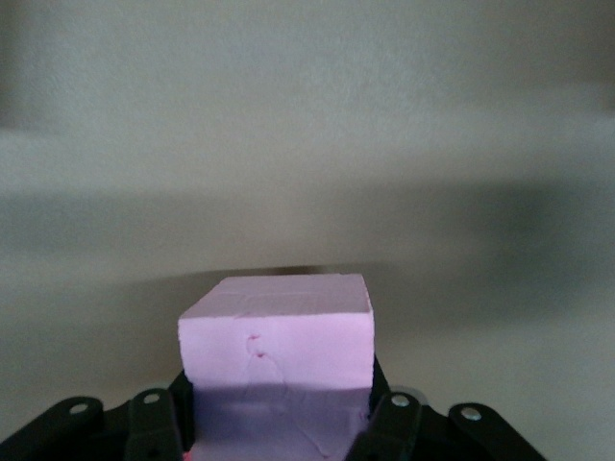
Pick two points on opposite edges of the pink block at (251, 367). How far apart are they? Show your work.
Actual span ≈ 5.8 cm
Opposite edges: (184, 367), (372, 367)
Apparent span = 372 − 184 = 188 px
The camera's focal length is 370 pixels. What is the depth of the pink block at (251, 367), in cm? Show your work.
Depth = focal length × actual span ÷ apparent span = 370 × 5.8 ÷ 188 = 11.4 cm
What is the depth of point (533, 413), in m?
0.259
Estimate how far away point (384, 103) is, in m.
0.196
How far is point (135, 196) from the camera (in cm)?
18.9
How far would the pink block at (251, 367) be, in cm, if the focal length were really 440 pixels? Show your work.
Depth = focal length × actual span ÷ apparent span = 440 × 5.8 ÷ 188 = 13.6 cm
